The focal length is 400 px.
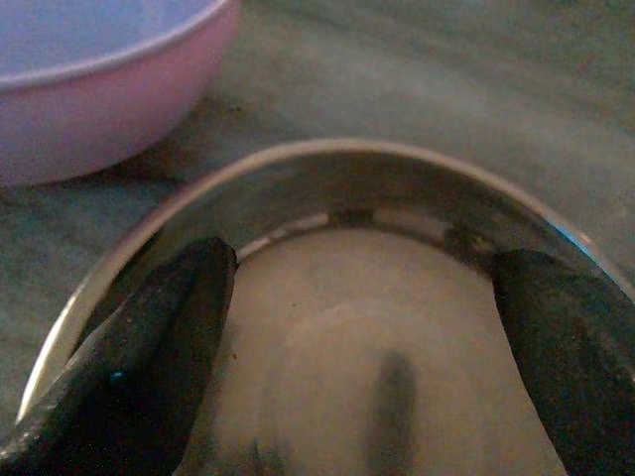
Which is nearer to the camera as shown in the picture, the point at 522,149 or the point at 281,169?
the point at 281,169

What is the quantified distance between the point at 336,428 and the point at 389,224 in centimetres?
6.5

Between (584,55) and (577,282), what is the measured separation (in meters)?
0.237

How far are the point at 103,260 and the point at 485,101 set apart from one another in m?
0.183

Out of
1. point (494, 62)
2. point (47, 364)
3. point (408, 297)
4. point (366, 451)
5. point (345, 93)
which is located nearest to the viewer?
point (47, 364)

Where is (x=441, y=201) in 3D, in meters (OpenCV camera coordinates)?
(0.041, -0.010, 0.133)

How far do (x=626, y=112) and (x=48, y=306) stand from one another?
0.916 ft

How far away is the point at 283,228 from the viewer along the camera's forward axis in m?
0.129

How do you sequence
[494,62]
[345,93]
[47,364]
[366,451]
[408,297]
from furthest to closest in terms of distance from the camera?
[494,62]
[345,93]
[408,297]
[366,451]
[47,364]

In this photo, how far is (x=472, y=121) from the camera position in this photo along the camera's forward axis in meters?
0.188

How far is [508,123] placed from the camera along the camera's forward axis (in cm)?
19.2

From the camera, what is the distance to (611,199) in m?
0.178

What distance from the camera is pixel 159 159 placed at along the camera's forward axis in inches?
5.53

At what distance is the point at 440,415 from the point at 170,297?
0.267 feet

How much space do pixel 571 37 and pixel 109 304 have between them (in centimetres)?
30.1

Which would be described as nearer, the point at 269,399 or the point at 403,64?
the point at 269,399

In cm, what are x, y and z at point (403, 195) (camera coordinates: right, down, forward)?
(2.9, -1.2, 13.4)

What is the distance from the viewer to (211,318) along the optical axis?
8.5 centimetres

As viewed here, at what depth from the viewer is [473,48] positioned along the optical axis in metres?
0.224

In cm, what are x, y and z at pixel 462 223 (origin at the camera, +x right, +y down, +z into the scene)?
(4.8, -0.3, 13.1)

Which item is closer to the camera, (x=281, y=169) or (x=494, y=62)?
(x=281, y=169)

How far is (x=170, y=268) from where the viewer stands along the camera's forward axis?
0.258 ft

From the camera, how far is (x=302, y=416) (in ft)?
0.354
